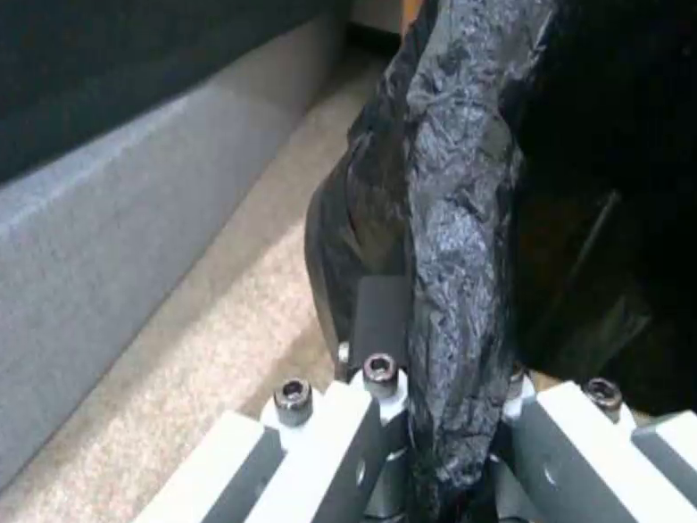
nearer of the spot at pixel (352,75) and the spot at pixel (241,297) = the spot at pixel (241,297)
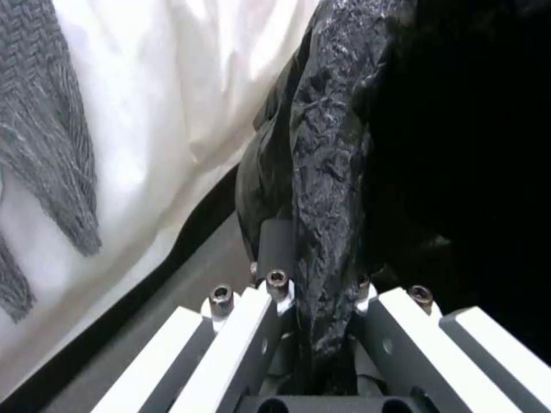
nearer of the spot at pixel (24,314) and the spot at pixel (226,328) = the spot at pixel (226,328)
